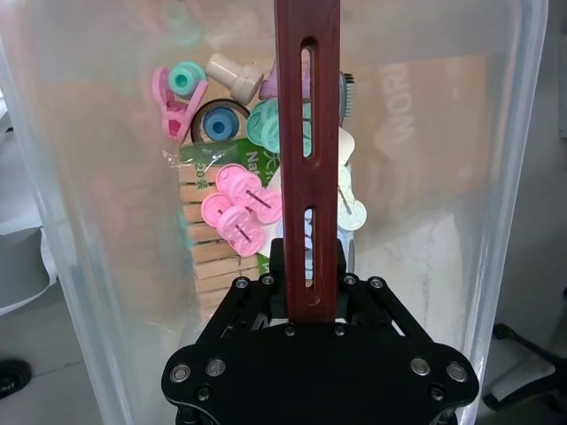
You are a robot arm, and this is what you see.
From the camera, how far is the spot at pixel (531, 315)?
Approximately 1.366 m.
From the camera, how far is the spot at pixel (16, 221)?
Approximately 0.564 m.
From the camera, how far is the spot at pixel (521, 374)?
Approximately 1.427 m.
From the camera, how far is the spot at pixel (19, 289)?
Approximately 0.430 m.
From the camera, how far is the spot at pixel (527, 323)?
Approximately 1.369 m.
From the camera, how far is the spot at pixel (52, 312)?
Approximately 1.008 m.
